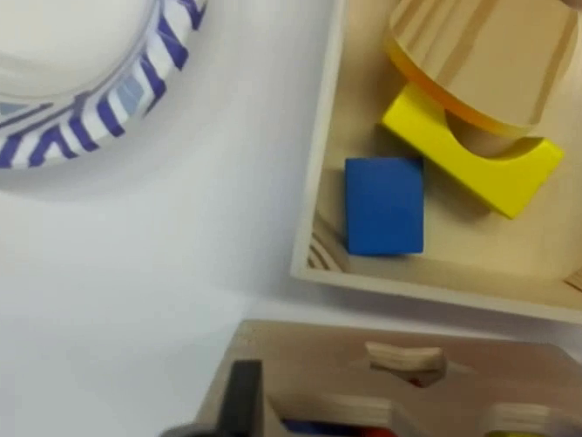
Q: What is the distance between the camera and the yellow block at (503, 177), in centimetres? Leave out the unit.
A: 23
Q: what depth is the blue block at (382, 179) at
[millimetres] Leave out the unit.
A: 240
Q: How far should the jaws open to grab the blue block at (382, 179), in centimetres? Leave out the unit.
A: 3
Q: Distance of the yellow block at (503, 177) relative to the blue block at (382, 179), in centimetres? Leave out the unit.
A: 4
